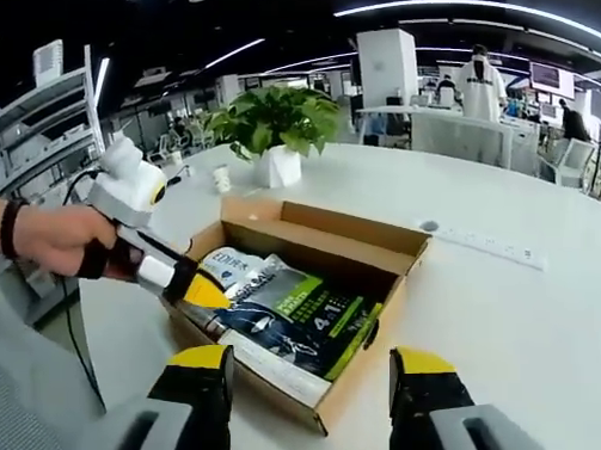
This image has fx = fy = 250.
1. Which of the spot at (134, 290) or the spot at (289, 72) is the shorter distance from the camera?
The spot at (134, 290).
2. which one is more distant the spot at (314, 74) or the spot at (439, 148)
The spot at (314, 74).
3. closer one? the spot at (207, 165) / the spot at (382, 172)
The spot at (382, 172).
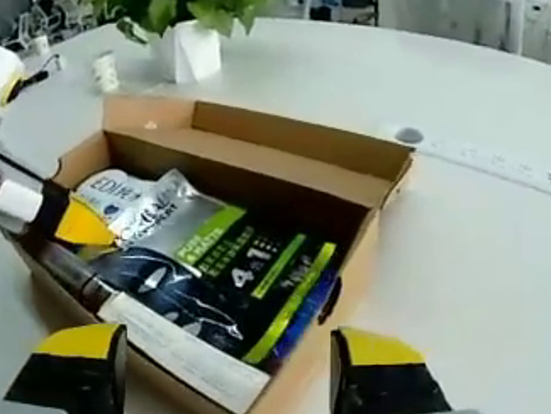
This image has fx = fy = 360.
4. Which of the spot at (95, 117) or the spot at (185, 233) is the shorter distance from the camera?
The spot at (185, 233).
5. which one is more distant the spot at (222, 260) or the spot at (180, 126)
The spot at (180, 126).
